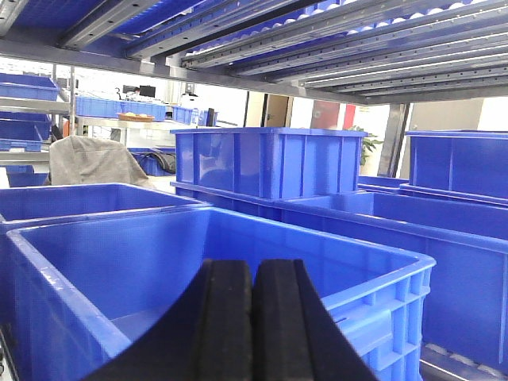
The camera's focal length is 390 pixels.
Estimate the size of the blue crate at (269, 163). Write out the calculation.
True span ≈ 48.2 cm
Endpoints: (176, 163), (359, 163)
Apparent span = 359 − 176 = 183 px
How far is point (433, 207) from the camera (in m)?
0.87
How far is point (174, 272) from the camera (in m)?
0.65
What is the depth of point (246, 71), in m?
1.10
